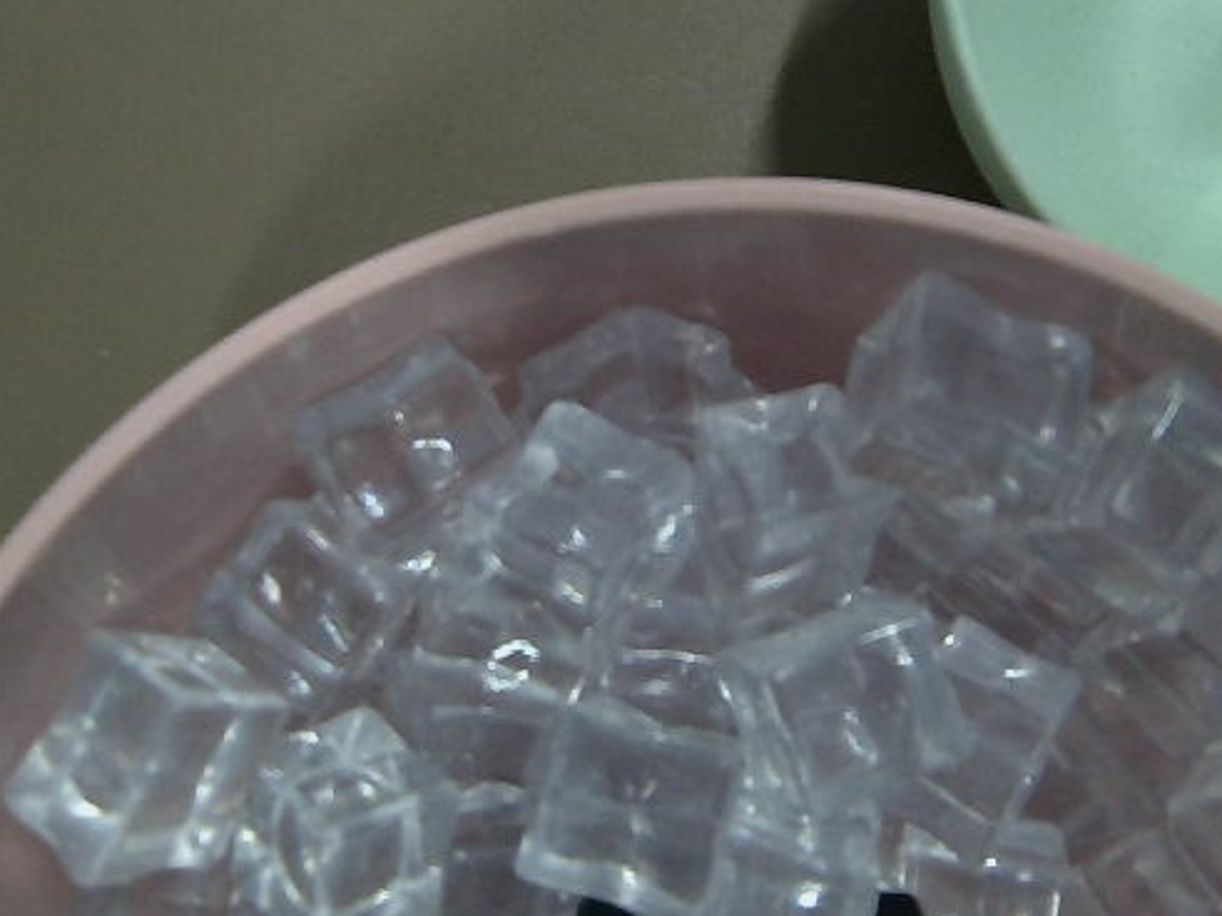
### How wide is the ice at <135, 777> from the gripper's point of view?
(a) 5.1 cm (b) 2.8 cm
(b)

